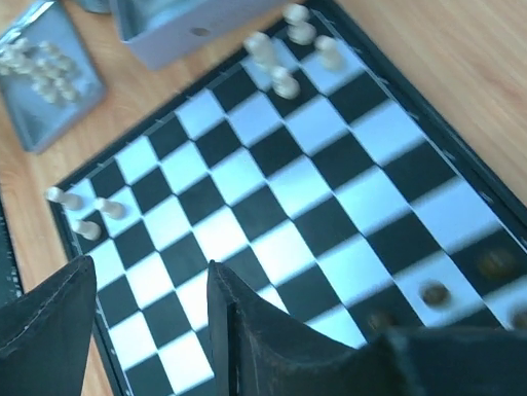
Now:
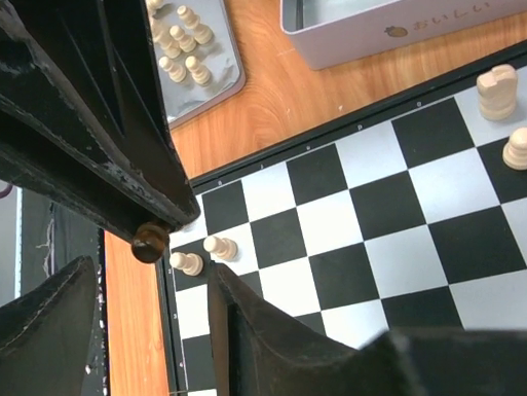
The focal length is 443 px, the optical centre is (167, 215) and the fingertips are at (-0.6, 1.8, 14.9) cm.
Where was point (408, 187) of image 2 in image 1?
[228, 126]
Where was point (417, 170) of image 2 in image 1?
[230, 113]
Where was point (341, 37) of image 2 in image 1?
[164, 39]
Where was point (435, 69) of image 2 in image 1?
[229, 51]
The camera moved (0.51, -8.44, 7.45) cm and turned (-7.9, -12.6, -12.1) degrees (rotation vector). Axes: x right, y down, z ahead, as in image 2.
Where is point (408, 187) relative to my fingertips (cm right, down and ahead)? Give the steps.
In image 1: (228, 126)
Lens distortion: small
Without the rotation = (228, 126) rotated by (7.9, 12.6, 12.1) degrees = (362, 80)
Parallax in y = 80 − 187 = -107 px
Pixels from centre = 80 − 215 = -135 px
Depth = (focal length × move down − pixels from centre × move ahead) / parallax = (443 × (-8.44) − (-135) × 7.45) / (-107) = (-3738.92 − (-1005.75)) / (-107) = -2733.17 / (-107) = 25.5 cm
Right of the camera = (x − centre x) × depth / focal length = (408 − 167) × 25.5 / 443 = 13.9 cm
Down from the camera = (y − centre y) × depth / focal length = (187 − 215) × 25.5 / 443 = -1.6 cm
Offset = (right, down, depth) − fingertips = (13.9, -1.6, 25.5) − (-0.6, 1.8, 14.9) = (14.5, -3.4, 10.6) cm
Would the fingertips close on that exact spot? no
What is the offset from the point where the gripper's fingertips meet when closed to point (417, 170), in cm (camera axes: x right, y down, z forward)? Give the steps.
In image 1: (230, 113)
Lens distortion: small
Without the rotation = (230, 113) rotated by (7.9, 12.6, 12.1) degrees = (369, 66)
Parallax in y = 66 − 170 = -104 px
Pixels from centre = 66 − 215 = -149 px
Depth = (focal length × move down − pixels from centre × move ahead) / parallax = (443 × (-8.44) − (-149) × 7.45) / (-104) = (-3738.92 − (-1110.05)) / (-104) = -2628.87 / (-104) = 25.3 cm
Right of the camera ≈ 14.5 cm
Down from the camera ≈ -2.6 cm
Offset = (right, down, depth) − fingertips = (14.5, -2.6, 25.3) − (-0.6, 1.8, 14.9) = (15.1, -4.4, 10.4) cm
Would the fingertips close on that exact spot? no
